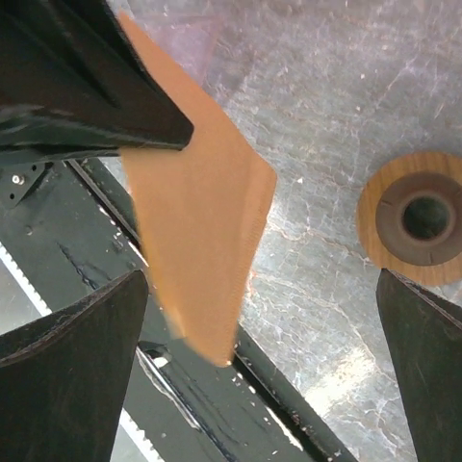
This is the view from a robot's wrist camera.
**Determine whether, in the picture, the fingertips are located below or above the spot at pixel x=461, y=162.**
Below.

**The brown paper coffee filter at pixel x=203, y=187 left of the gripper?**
Yes.

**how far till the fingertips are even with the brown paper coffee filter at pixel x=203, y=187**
Roughly 51 mm.

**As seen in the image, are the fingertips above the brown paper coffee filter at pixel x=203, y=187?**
No.

